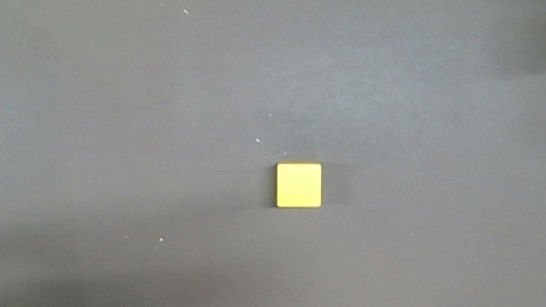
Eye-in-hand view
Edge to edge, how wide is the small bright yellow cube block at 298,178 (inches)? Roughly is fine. 2 inches.
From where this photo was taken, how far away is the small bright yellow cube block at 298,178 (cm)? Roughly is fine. 56 centimetres.
